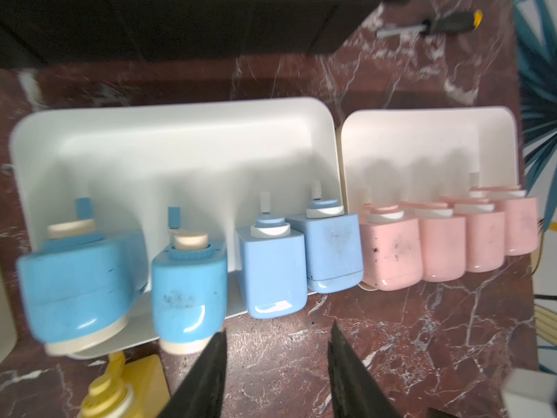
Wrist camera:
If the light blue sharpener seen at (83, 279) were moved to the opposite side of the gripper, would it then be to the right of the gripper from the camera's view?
Yes.

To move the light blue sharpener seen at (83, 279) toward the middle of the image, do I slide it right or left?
Right.

